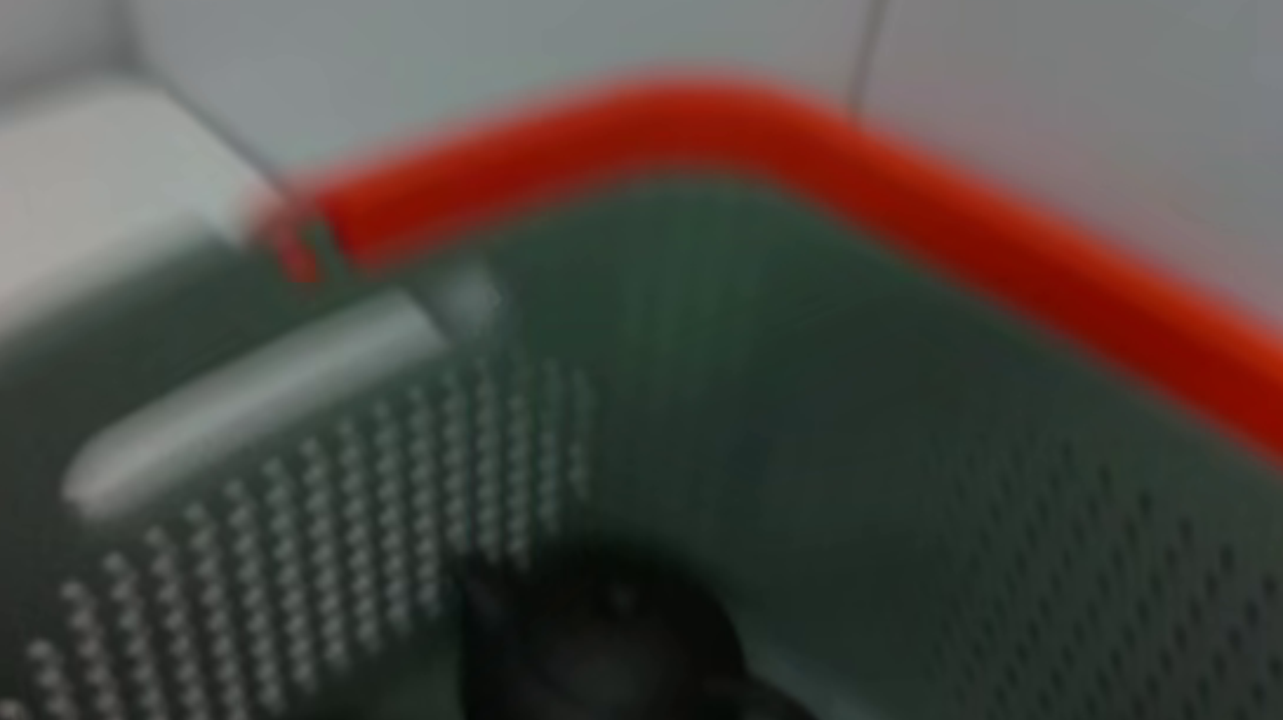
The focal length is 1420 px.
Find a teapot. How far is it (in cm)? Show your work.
Pixel: (606, 671)
Endpoints: (460, 693), (745, 657)
Span in pixels = √((745 - 460)² + (693 - 657)²) = 287 px
Real span ≈ 7.9 cm
Distance from the camera = focal length × real span / span in pixels = 1420 × 7.9 / 287 = 39.1 cm
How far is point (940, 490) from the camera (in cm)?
36.5
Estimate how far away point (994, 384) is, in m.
0.339
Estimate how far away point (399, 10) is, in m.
0.511
